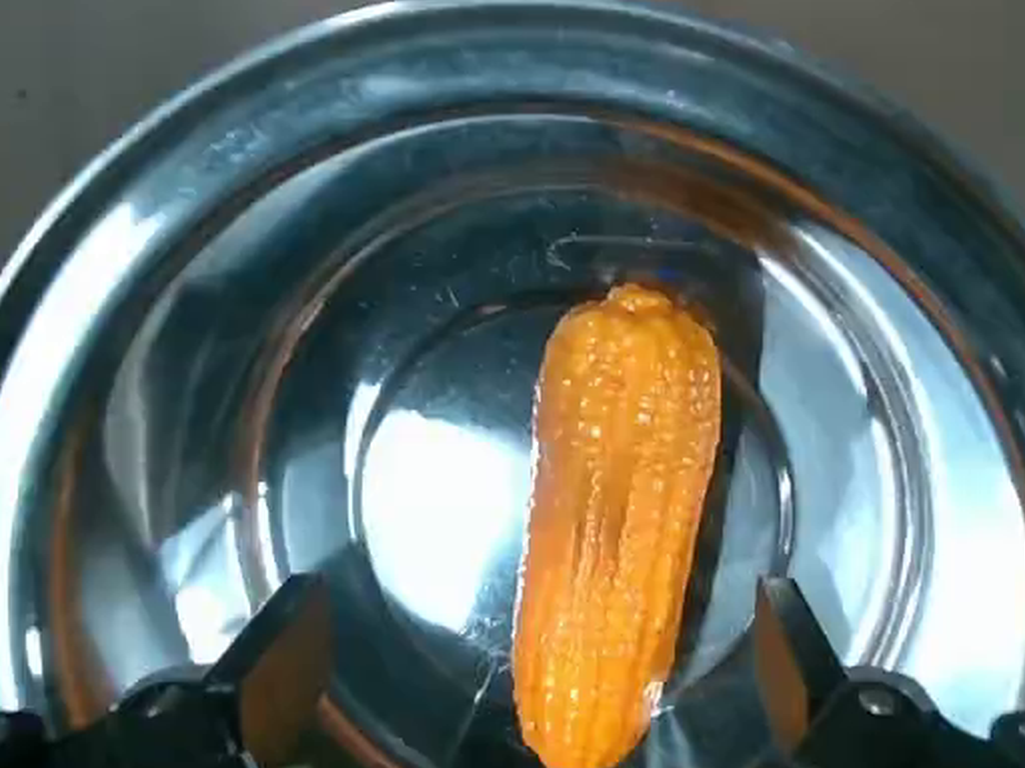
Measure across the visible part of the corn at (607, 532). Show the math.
True size ≈ 4.2 cm
Opposite edges: (528, 525), (698, 542)
Size in pixels = √((698 − 528)² + (542 − 525)²) = 171 px
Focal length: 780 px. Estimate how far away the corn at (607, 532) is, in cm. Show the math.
Depth = focal length × true size ÷ size in pixels = 780 × 4.2 ÷ 171 = 19.2 cm
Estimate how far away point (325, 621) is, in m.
0.140
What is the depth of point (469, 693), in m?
0.233
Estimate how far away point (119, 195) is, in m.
0.154
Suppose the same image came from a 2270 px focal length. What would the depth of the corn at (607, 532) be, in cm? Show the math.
Depth = focal length × true size ÷ size in pixels = 2270 × 4.2 ÷ 171 = 55.8 cm
